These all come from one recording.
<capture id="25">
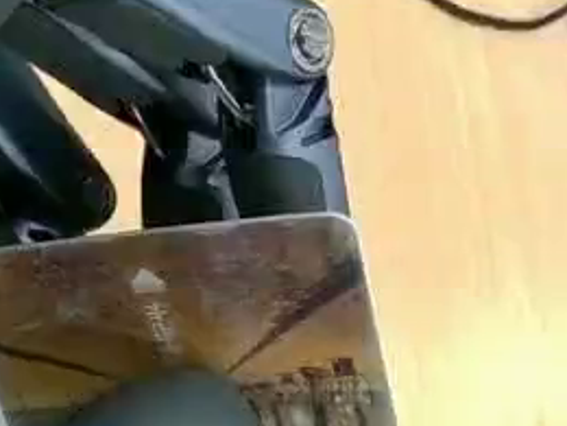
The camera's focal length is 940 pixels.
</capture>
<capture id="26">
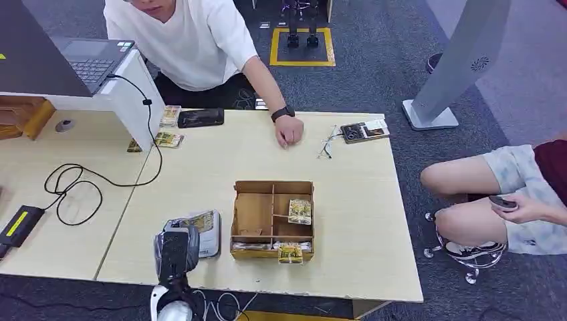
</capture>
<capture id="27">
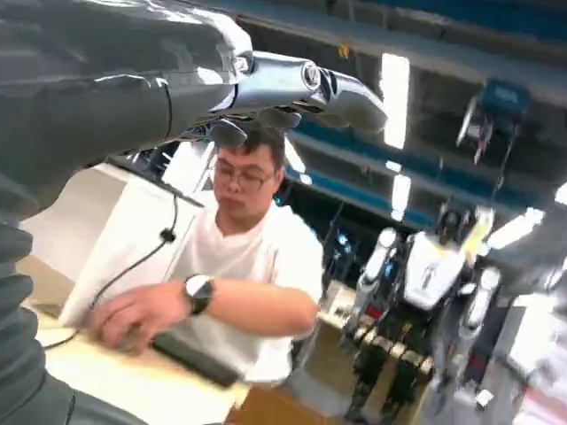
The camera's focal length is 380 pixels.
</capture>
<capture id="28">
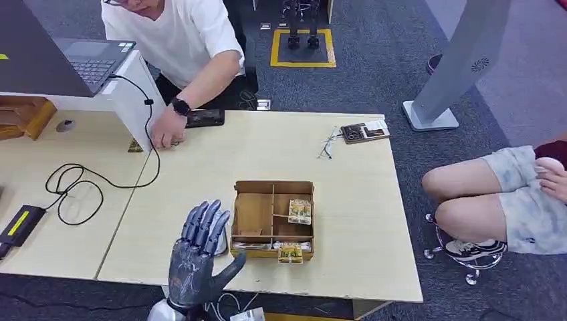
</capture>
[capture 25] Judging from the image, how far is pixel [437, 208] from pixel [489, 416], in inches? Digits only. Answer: 3.1
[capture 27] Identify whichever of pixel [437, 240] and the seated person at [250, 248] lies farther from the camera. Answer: pixel [437, 240]
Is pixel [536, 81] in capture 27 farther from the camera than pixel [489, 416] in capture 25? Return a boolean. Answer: True
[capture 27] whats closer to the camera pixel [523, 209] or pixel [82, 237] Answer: pixel [82, 237]
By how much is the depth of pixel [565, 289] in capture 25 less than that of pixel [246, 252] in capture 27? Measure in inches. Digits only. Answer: 20.5
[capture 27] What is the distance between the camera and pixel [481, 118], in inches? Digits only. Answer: 81.7
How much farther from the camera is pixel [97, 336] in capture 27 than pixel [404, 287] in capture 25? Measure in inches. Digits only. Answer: 9.5
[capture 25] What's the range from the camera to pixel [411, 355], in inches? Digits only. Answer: 12.6
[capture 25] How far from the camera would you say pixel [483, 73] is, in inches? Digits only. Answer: 16.0
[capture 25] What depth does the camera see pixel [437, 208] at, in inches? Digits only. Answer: 14.0
